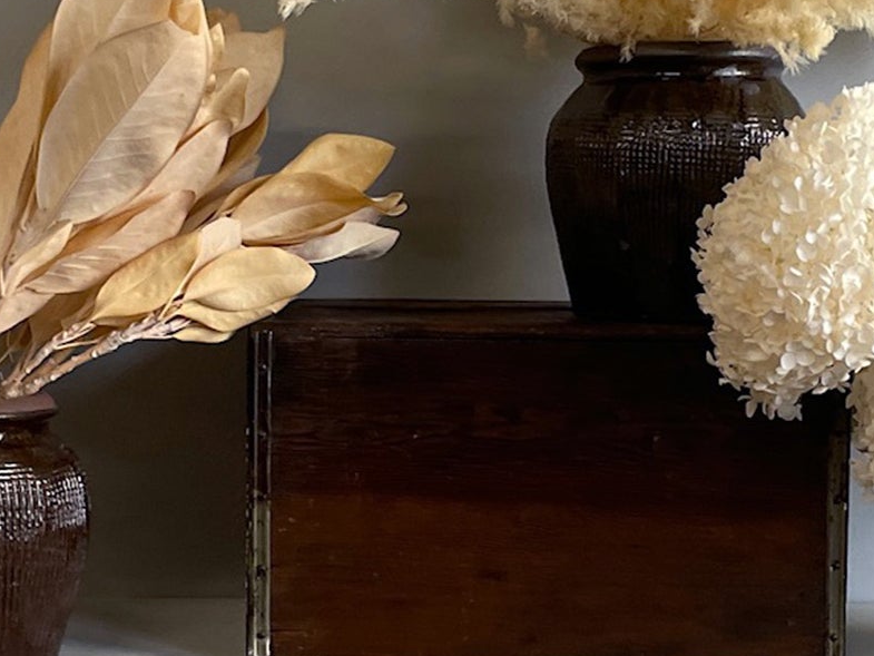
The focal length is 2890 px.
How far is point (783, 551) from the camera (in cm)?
184.3
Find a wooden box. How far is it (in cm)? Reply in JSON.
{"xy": [528, 496], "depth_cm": 182.9}
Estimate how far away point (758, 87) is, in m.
1.896
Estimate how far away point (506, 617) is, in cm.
183.3
